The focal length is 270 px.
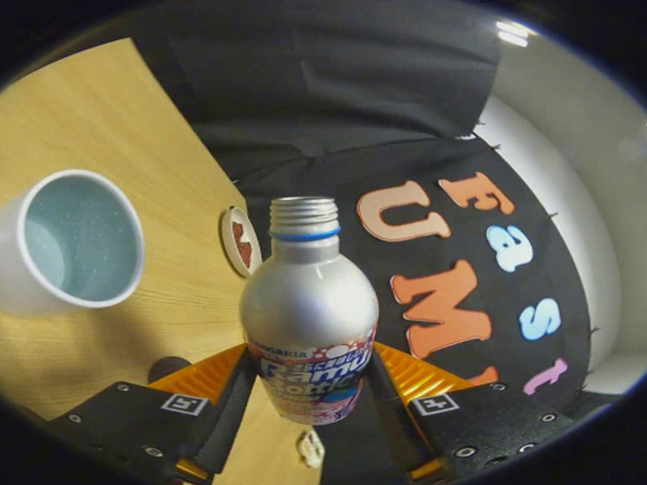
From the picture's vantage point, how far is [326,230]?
0.348ft

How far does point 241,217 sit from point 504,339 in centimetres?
96.8

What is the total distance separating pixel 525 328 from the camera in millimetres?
714

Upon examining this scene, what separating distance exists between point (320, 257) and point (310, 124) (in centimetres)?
88.4

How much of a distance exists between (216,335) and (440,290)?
0.71 m

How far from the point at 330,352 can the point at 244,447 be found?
0.39m

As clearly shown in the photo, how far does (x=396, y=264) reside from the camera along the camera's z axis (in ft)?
2.88

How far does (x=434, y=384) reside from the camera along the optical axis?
9.1cm

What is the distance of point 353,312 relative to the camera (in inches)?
4.21

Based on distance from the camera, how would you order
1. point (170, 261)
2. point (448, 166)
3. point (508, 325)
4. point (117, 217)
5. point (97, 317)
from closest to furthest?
point (117, 217), point (97, 317), point (170, 261), point (508, 325), point (448, 166)

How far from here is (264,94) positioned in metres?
0.68

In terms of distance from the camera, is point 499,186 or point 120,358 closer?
point 120,358

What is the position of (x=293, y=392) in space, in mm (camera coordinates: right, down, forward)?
(-14, 86, 113)

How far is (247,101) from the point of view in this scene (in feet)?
2.24

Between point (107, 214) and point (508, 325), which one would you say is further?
point (508, 325)

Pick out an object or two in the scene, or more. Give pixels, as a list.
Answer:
- cup (58, 243)
- table (102, 113)
- coaster (240, 241)

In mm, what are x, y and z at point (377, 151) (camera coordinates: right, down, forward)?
(223, -426, 1019)

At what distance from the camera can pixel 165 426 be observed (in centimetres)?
5.2
